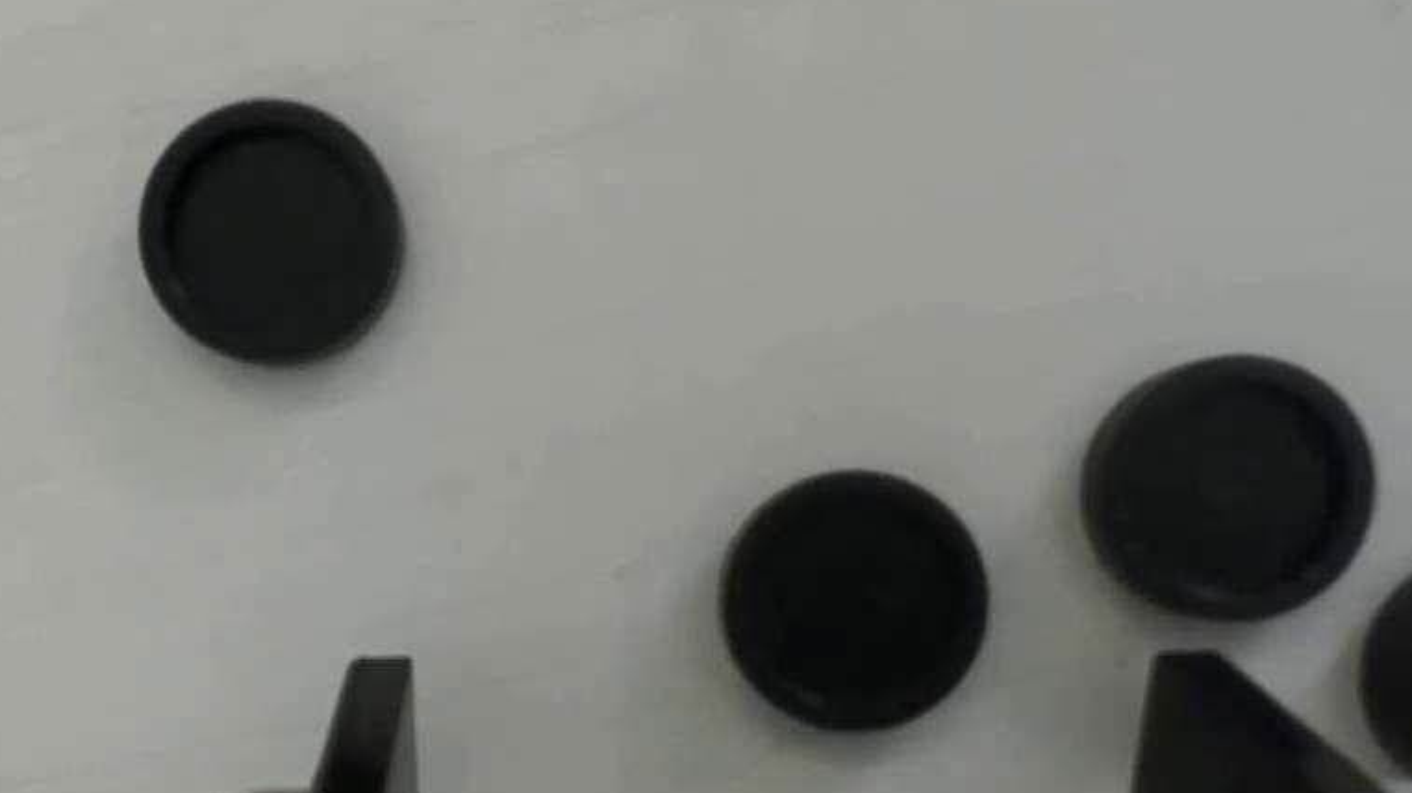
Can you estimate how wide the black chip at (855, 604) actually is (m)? 0.03 metres.
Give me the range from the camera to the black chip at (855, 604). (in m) 0.16 metres.
